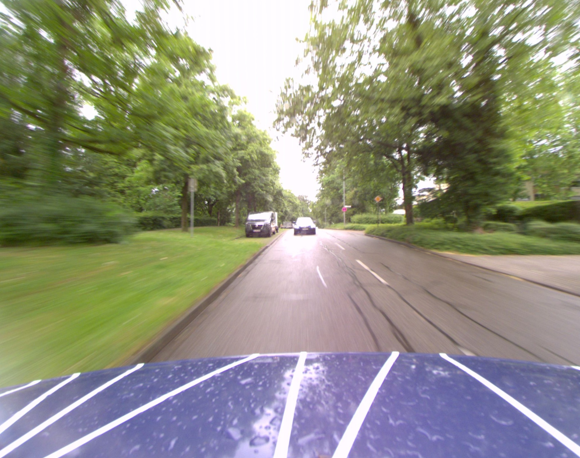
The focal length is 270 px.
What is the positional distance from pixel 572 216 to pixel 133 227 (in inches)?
768

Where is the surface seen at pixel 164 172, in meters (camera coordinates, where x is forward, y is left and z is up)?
(15.52, 6.98, 3.20)

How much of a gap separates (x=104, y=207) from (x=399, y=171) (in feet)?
64.4

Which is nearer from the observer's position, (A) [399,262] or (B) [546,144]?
(A) [399,262]

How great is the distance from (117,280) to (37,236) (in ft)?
9.64

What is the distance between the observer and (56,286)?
16.6ft

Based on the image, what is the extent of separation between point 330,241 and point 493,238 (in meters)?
7.94

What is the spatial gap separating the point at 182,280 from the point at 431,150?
14999mm

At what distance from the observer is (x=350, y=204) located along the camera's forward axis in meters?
40.9

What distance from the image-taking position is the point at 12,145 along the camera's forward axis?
46.7 feet

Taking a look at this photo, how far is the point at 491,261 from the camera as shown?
29.9ft

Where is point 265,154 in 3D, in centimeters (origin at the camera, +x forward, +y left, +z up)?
(2634, 230, 729)

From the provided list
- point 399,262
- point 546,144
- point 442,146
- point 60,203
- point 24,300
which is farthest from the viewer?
point 546,144

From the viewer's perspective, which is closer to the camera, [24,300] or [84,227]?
[24,300]

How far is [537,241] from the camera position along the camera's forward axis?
10.3 m

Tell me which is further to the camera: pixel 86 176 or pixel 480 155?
pixel 86 176

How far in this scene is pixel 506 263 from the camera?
8.64 metres

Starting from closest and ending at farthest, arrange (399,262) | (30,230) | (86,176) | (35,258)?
(35,258)
(30,230)
(399,262)
(86,176)

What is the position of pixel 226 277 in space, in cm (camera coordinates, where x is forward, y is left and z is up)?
(688, 153, -118)

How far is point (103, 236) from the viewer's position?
7724 millimetres

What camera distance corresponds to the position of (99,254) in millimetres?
7343

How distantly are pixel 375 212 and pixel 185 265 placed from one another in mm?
37446

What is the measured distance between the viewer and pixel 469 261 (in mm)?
9301
